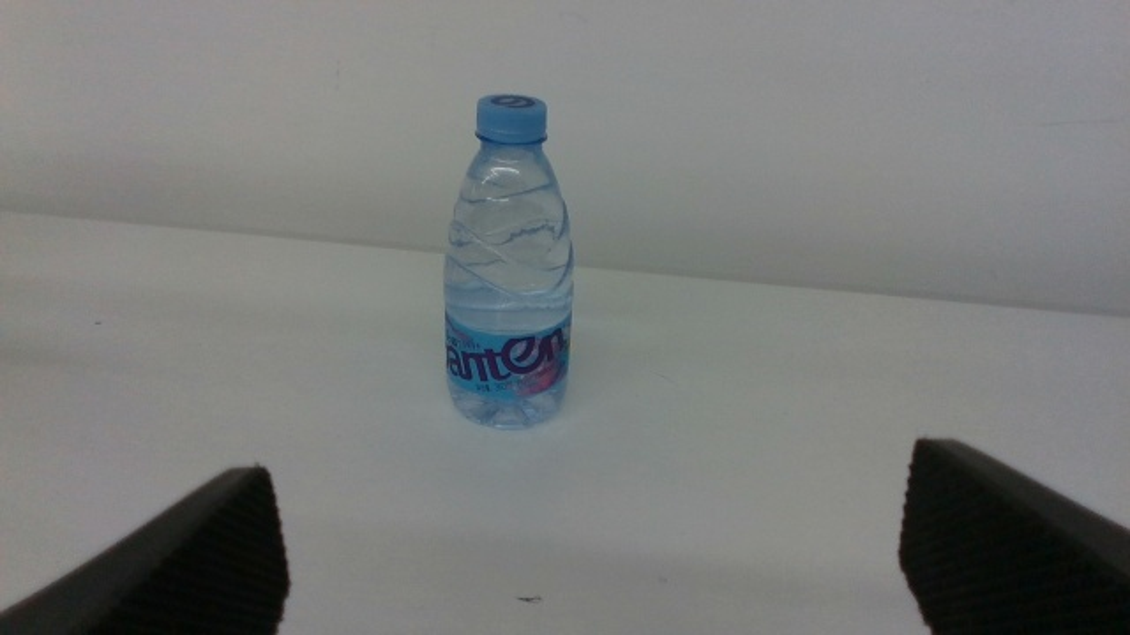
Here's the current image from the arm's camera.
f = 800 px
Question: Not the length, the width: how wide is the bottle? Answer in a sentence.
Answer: The bottle is approximately 6.0 centimeters in width.

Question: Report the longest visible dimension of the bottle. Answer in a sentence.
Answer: Measured end to end, the bottle is approximately 16.3 centimeters.

